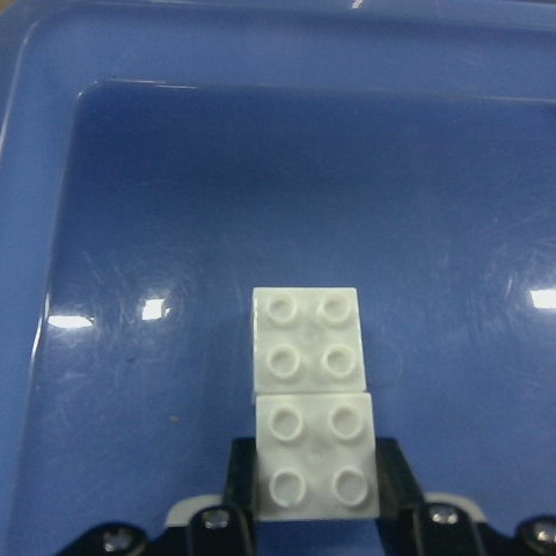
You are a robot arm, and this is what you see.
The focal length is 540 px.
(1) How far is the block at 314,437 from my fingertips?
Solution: 2.0 centimetres
